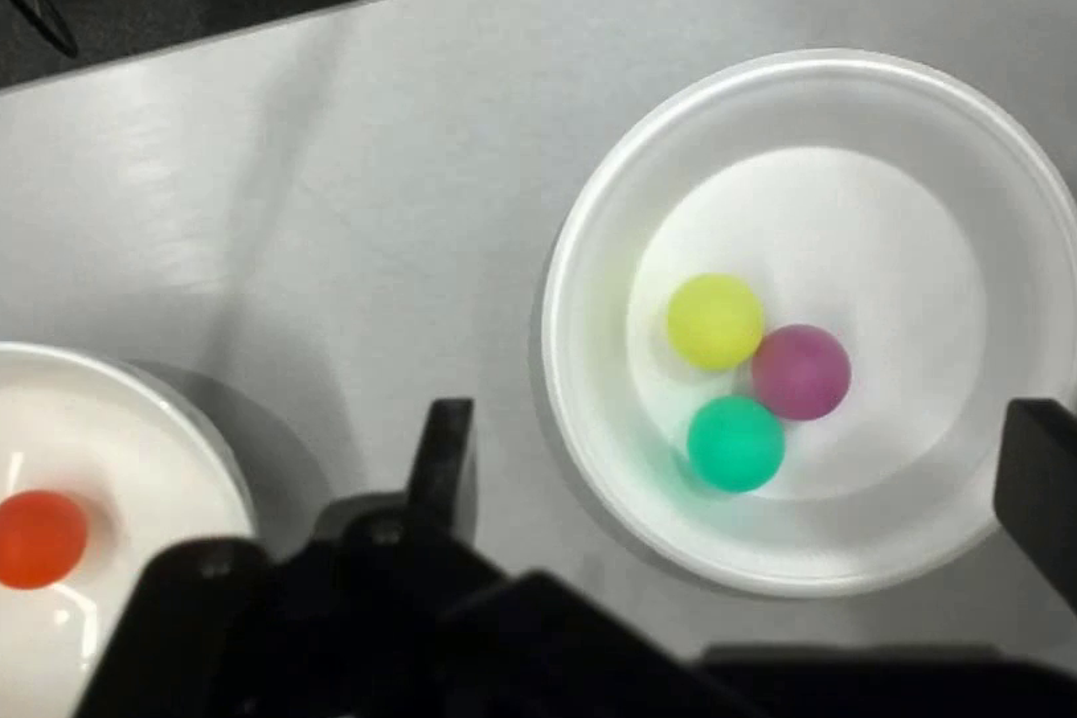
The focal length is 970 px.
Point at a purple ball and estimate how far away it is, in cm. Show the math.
Location: (802, 372)
Opposite edges: (760, 347), (842, 400)
Size in pixels = √((842 − 760)² + (400 − 347)²) = 98 px
Physical size ≈ 3.9 cm
Distance from the camera = focal length × physical size ÷ size in pixels = 970 × 3.9 ÷ 98 = 38.6 cm
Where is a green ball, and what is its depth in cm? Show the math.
Location: (737, 444)
Opposite edges: (686, 443), (785, 443)
Size in pixels = 785 − 686 = 99 px
Physical size ≈ 3.9 cm
Distance from the camera = focal length × physical size ÷ size in pixels = 970 × 3.9 ÷ 99 = 38.2 cm
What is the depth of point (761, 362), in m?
0.393
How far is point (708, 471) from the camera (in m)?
0.389
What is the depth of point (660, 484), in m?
0.408
